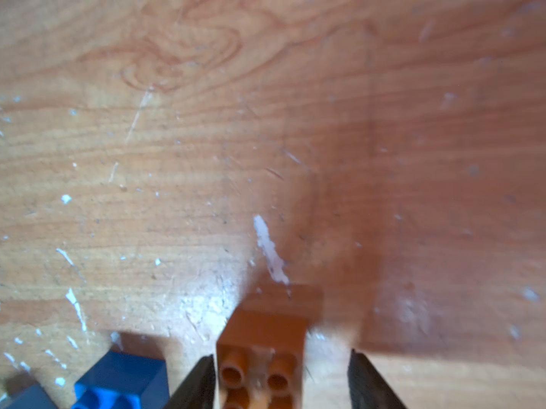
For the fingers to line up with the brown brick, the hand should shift 0.008m left.
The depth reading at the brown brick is 0.090m.
